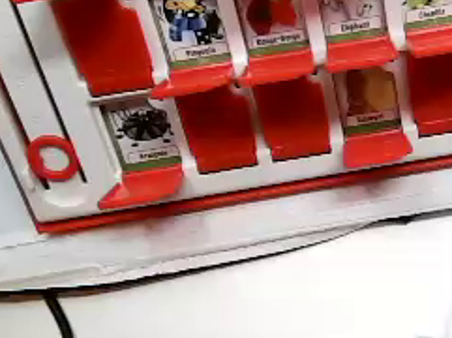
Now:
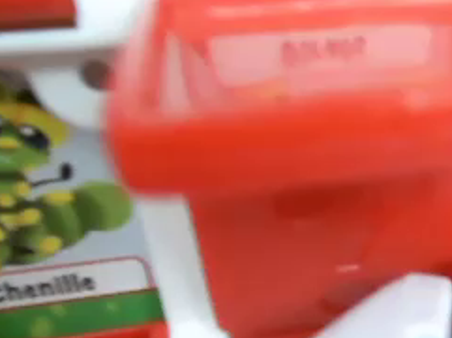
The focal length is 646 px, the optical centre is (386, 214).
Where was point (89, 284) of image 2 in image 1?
[443, 12]
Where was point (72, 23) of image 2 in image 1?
out of view
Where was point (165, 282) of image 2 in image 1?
out of view
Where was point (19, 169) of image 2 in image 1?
out of view
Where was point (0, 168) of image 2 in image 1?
out of view
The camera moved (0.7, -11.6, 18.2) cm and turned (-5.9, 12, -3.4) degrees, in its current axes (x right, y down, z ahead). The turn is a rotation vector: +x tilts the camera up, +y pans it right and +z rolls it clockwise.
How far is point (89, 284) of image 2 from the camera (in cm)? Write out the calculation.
Same point in image 1: (443, 12)
Lens distortion: small
Corrected for the turn = (443, 12) rotated by (5.9, -12, 3.4) degrees = (321, -64)
Shift in y = -64 - 284 = -348 px
Pixels from centre = -64 - 214 = -278 px
Depth = (focal length * move down - pixels from centre * move ahead) / shift = (646 * (-11.6) - (-278) * 18.2) / (-348) = (-7493.6 - (-5059.6)) / (-348) = -2434 / (-348) = 7.0 cm
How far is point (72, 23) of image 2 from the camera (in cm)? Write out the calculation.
Same point in image 1: out of view, so can't triangulate
Depth ≈ 5.0 cm
